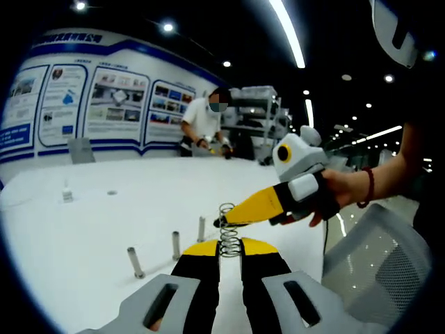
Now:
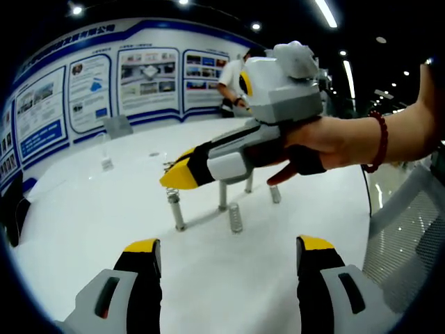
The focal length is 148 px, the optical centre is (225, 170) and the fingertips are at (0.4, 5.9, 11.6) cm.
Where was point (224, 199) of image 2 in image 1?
[177, 249]
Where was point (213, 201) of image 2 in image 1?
[168, 251]
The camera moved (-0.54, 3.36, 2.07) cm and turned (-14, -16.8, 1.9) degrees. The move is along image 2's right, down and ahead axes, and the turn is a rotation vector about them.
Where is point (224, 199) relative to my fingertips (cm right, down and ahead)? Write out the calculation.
Match in image 1: (177, 249)
Lens distortion: too large to triangulate
Estimated depth ~ 22.7 cm
Right of the camera = (x - centre x) * depth / focal length = (224 - 225) * 22.7 / 148 = -0.2 cm
Down from the camera = (y - centre y) * depth / focal length = (199 - 170) * 22.7 / 148 = 4.4 cm
From the fingertips = (right, down, depth) - fingertips = (-0.2, 4.4, 22.7) - (0.4, 5.9, 11.6) = (-0.6, -1.5, 11.1) cm
If I closed now, would that point be between the fingertips? no
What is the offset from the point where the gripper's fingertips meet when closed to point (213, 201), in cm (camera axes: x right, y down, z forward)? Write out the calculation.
Match in image 1: (168, 251)
Lens distortion: too large to triangulate
Estimated depth ~ 25.7 cm
Right of the camera = (x - centre x) * depth / focal length = (213 - 225) * 25.7 / 148 = -2.1 cm
Down from the camera = (y - centre y) * depth / focal length = (201 - 170) * 25.7 / 148 = 5.4 cm
From the fingertips = (right, down, depth) - fingertips = (-2.1, 5.4, 25.7) - (0.4, 5.9, 11.6) = (-2.5, -0.5, 14.1) cm
If I closed now, would that point be between the fingertips? no
